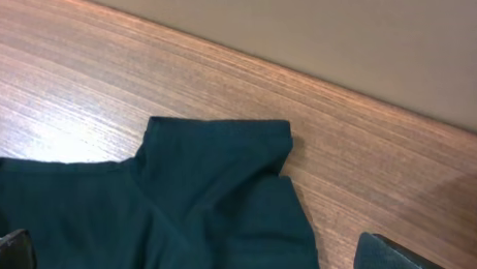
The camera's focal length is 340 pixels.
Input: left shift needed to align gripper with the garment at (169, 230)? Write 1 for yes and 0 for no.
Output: 1
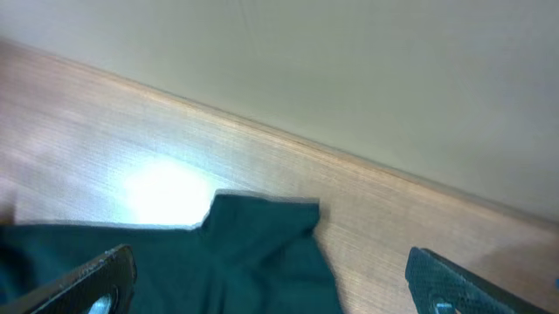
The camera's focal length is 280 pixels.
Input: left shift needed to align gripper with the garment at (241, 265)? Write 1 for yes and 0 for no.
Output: 1
